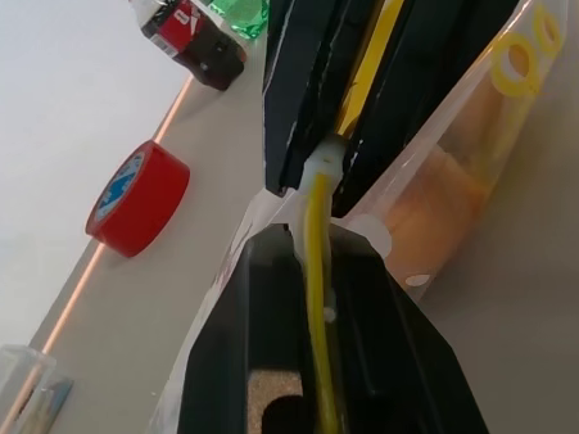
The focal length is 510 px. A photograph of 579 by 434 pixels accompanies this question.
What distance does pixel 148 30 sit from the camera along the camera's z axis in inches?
19.41

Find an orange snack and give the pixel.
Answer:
(442, 193)

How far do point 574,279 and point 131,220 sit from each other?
36.7 centimetres

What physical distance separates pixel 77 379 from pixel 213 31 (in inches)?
14.00

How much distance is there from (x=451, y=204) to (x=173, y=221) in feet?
1.05

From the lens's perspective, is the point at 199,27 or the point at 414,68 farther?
the point at 199,27

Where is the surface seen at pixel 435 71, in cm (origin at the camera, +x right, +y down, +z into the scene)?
(2.0, -2.0, 7.0)

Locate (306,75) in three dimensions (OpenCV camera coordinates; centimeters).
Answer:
(0.2, -2.0, 7.2)

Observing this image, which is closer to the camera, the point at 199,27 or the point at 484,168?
the point at 484,168

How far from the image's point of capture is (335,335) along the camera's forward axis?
6.8cm

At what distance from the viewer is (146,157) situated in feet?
1.49

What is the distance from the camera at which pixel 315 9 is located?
0.07 m

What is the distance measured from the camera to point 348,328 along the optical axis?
6.7 centimetres

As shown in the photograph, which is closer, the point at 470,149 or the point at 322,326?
the point at 322,326

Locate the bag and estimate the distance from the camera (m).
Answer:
(509, 105), 0.163 m

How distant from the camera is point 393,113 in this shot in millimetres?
74

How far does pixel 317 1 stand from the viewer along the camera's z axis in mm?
68

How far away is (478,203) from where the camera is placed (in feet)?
0.51

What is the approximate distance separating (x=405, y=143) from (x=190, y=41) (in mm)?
469
